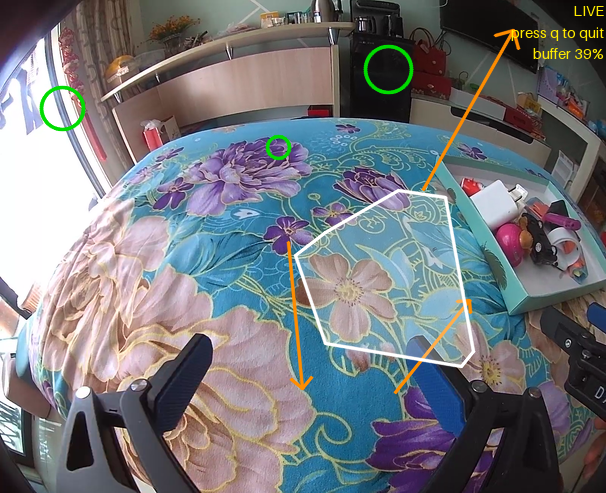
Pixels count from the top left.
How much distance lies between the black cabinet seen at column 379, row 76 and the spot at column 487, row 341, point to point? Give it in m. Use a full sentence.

The real-world distance between the black cabinet seen at column 379, row 76 and the spot at column 487, row 341 is approximately 1.315 m.

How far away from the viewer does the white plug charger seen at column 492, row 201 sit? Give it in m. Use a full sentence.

The white plug charger seen at column 492, row 201 appears at a camera distance of 0.169 m.

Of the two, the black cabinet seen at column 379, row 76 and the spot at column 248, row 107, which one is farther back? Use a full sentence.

Measured from the camera, the farther of the black cabinet seen at column 379, row 76 and the spot at column 248, row 107 is the spot at column 248, row 107.

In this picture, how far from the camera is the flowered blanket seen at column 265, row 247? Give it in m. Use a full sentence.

The camera is separated from the flowered blanket seen at column 265, row 247 by 0.206 m.

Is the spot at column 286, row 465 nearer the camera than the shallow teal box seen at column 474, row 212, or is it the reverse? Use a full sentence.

Looking at the spot at column 286, row 465 and the shallow teal box seen at column 474, row 212, the camera sits closer to the spot at column 286, row 465.

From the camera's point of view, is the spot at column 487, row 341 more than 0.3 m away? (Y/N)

N

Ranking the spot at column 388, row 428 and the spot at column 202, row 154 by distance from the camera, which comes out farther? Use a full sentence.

Of the spot at column 388, row 428 and the spot at column 202, row 154, the more distant from the viewpoint is the spot at column 202, row 154.

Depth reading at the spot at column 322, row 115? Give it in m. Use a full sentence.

The depth of the spot at column 322, row 115 is 1.243 m.

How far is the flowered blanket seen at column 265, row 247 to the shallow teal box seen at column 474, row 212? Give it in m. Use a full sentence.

The segment joining the flowered blanket seen at column 265, row 247 and the shallow teal box seen at column 474, row 212 has a length of 0.216 m.

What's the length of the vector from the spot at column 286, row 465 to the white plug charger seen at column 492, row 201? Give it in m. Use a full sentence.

Between the spot at column 286, row 465 and the white plug charger seen at column 492, row 201, the distance is 0.277 m.

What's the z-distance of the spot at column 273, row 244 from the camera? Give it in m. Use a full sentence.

The distance between the lens and the spot at column 273, row 244 is 0.208 m.

